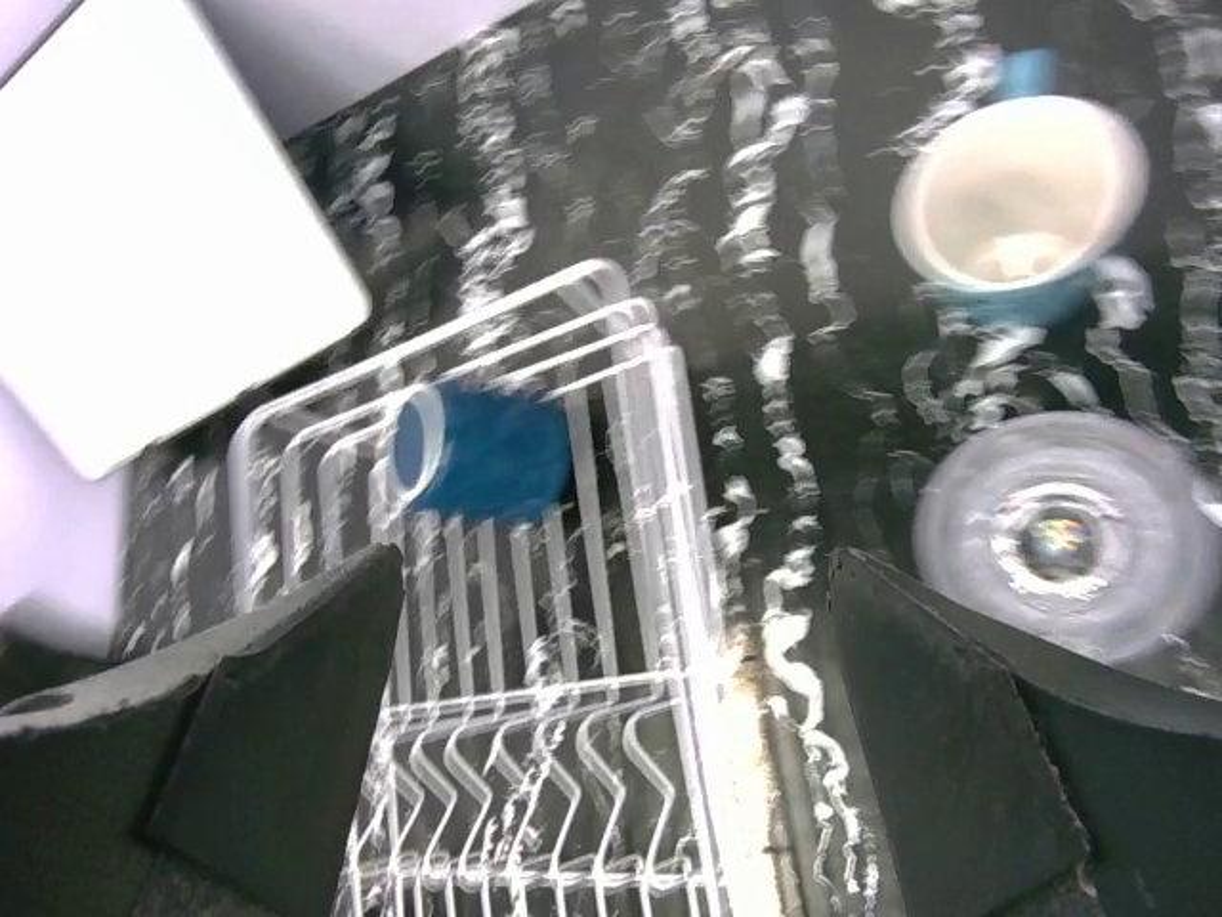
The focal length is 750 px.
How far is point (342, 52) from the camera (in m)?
0.644
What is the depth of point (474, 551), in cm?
54.4
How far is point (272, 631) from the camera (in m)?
0.098
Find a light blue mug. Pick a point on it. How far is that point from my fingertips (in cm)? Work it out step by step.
Where the fingertips would meet: at (609, 564), depth ≈ 14.9 cm
Light blue mug: at (1028, 190), depth ≈ 34.4 cm
Ahead = object depth - fingertip depth = 34.4 - 14.9 = 19.5 cm
Right of the fingertips ≈ 19.2 cm
Down from the fingertips ≈ -14.8 cm
Distance = √(ahead² + right² + down²) = √(19.5² + 19.2² + (-14.8)²) = 31.1 cm
